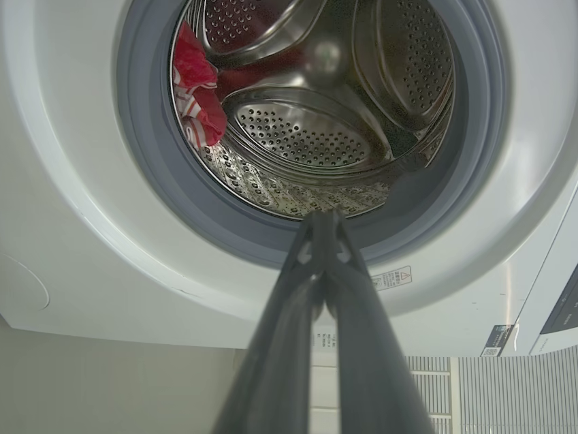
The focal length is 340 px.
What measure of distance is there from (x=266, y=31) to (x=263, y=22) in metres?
0.017

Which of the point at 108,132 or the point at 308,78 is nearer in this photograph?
the point at 108,132

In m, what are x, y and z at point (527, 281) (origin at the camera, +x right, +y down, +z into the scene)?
(0.262, 0.072, 0.343)

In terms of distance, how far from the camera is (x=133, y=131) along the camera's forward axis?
1.090ft

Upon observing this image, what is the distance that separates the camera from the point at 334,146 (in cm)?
73.5

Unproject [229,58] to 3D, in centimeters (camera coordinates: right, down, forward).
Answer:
(-11.4, -30.5, 64.9)

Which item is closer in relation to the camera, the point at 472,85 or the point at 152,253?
the point at 472,85

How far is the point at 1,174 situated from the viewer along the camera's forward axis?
14.21 inches

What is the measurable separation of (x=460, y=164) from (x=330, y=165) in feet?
1.570

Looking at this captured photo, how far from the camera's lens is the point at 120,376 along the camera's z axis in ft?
2.752

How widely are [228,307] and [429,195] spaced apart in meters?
0.276

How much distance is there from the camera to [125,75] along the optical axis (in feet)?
0.992

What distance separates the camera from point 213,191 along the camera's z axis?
1.381 ft

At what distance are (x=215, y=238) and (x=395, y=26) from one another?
0.489 m

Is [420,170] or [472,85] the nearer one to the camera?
[472,85]

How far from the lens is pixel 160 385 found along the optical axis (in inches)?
39.63

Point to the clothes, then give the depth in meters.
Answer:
[199, 100], 0.426 meters

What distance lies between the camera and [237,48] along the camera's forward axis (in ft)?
2.100
